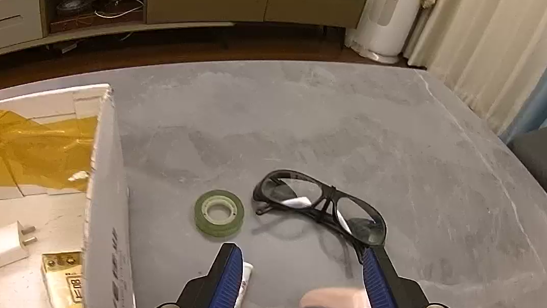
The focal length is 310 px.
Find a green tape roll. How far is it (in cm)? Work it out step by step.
Pixel: (226, 200)
Opposite edges: (194, 213), (244, 213)
Span in pixels = 244 - 194 = 50 px
True span ≈ 4.7 cm
Depth = focal length · true span / span in pixels = 310 · 4.7 / 50 = 29.1 cm
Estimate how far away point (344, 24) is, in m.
1.642
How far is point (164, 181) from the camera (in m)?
0.304
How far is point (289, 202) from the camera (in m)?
0.315
